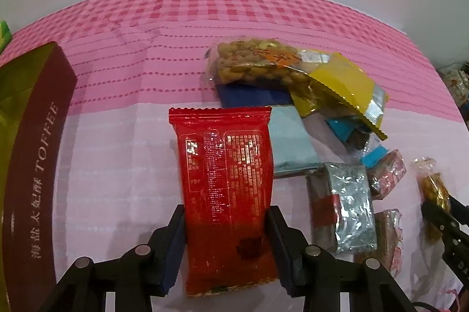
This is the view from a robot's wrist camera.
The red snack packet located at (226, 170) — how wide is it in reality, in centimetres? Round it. 5 centimetres wide.
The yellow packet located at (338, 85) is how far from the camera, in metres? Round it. About 0.12 metres from the camera.
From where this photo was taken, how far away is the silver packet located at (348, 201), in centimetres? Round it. Maybe 11 centimetres.
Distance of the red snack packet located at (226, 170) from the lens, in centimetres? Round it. 10 centimetres from the camera.
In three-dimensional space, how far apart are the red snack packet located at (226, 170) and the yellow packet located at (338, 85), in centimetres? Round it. Estimated: 10 centimetres.
